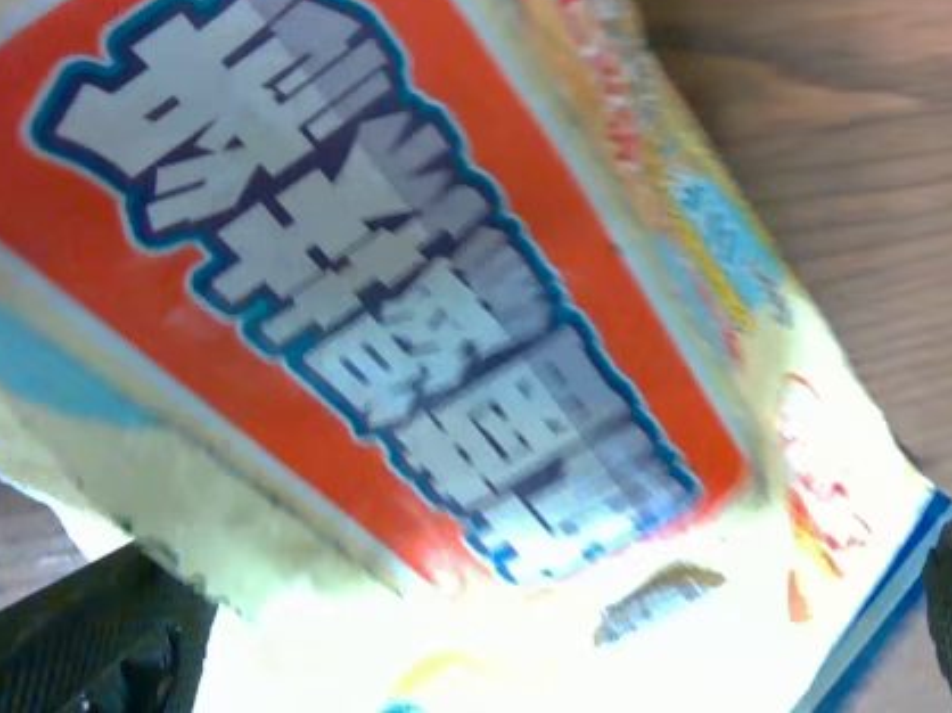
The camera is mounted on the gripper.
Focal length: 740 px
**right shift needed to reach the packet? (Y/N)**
N

